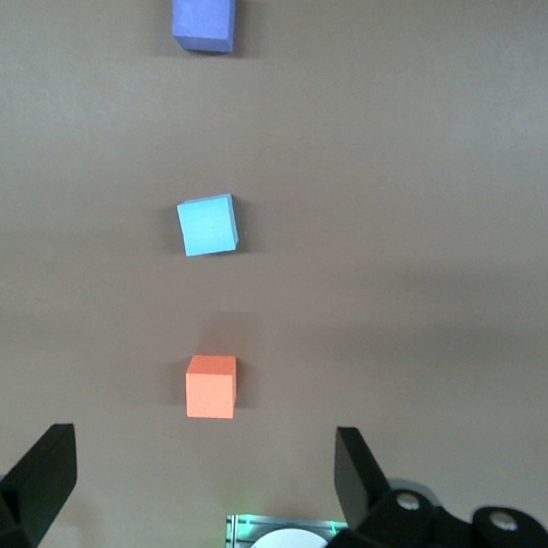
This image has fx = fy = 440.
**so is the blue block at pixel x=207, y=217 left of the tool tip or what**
yes

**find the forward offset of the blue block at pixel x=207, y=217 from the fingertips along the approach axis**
37.2 centimeters

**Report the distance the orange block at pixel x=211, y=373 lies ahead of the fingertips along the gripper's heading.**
39.9 centimeters

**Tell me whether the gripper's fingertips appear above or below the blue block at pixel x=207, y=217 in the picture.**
below

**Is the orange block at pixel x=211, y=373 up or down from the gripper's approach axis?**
down

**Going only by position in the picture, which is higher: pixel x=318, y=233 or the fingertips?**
pixel x=318, y=233

